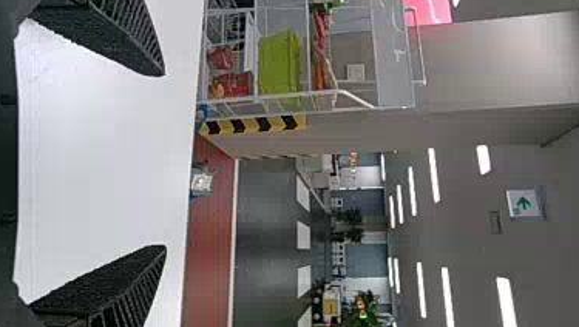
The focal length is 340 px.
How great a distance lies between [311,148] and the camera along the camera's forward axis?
2.91 metres

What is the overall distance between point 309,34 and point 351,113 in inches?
29.03

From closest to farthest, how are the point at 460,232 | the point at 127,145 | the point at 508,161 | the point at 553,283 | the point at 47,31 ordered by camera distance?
the point at 47,31 < the point at 127,145 < the point at 553,283 < the point at 508,161 < the point at 460,232

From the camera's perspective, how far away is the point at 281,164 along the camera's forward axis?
18.585 ft

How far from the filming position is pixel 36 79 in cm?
31.8

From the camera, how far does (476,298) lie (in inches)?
176.32

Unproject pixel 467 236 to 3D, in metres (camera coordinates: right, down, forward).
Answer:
(2.543, 1.049, 4.715)

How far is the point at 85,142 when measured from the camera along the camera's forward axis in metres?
0.37

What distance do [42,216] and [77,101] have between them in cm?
12.7

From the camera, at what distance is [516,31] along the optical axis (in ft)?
7.33

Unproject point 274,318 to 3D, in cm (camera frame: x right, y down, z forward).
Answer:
(-20.3, 208.3, 451.8)

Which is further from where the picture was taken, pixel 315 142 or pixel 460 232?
pixel 460 232

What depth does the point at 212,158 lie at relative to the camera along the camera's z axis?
2889 millimetres

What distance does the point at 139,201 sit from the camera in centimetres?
46.4

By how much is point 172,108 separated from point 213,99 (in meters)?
1.25

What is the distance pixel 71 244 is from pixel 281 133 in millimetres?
2241

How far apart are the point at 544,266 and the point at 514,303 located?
79.2 cm

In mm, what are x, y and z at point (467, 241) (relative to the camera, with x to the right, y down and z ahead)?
(2548, 1117, 4724)

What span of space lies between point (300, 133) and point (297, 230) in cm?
432.5

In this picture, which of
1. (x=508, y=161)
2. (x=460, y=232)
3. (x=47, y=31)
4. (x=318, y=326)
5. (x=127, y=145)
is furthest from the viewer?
(x=318, y=326)

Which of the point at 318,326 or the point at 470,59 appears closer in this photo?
the point at 470,59

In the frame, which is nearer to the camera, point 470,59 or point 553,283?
point 470,59

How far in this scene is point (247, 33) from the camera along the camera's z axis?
2201 mm
